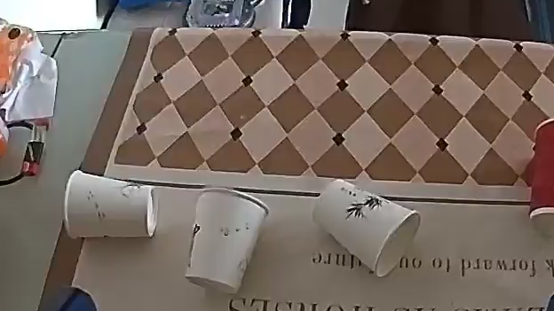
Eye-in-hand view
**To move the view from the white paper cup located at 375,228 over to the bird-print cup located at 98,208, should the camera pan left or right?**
left

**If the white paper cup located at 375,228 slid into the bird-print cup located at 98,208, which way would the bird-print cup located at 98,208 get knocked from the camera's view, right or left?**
left

